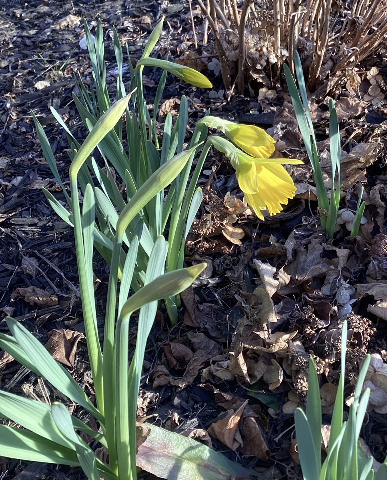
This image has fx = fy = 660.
distant one of the blade-shaped leaf at pixel (50, 367), the dry brown leaf at pixel (266, 291): The dry brown leaf.
width of the slender green stalk at pixel (87, 301): 1 centimetre.
the slender green stalk at pixel (87, 301) depth from viewpoint: 51 centimetres.
the curled dry leaf at pixel (229, 428) z-depth: 58 centimetres.
